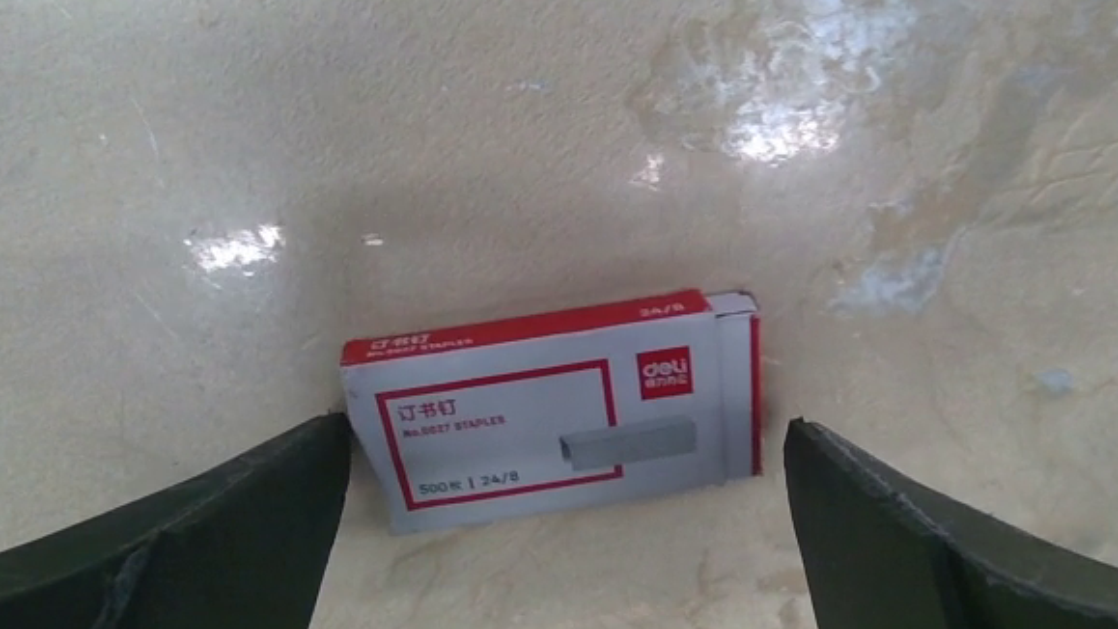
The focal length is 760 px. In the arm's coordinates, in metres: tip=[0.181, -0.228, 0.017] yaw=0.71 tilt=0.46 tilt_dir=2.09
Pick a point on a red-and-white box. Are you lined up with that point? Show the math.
Red-and-white box: at (601, 404)
Where the gripper would land: (565, 437)
Gap right in the picture ≈ 0.006 m
Gap up in the picture ≈ 0.010 m
Picture right, in the arm's axes = (cos(yaw), sin(yaw)) = (cos(0.71), sin(0.71)) = (0.758, 0.652)
Picture up, in the arm's axes = (-sin(yaw), cos(yaw)) = (-0.652, 0.758)
Move = gap right × picture right + gap up × picture up = 0.006 × (0.758, 0.652) + 0.010 × (-0.652, 0.758) = (-0.002, 0.011) m
New position = tip + move = (0.181, -0.228) + (-0.002, 0.011) = (0.179, -0.217) m
Length of the move = √((-0.002)² + 0.011²) = 0.011 m
Lined up (within 0.02 m)? 0.011 < 0.02, so yes
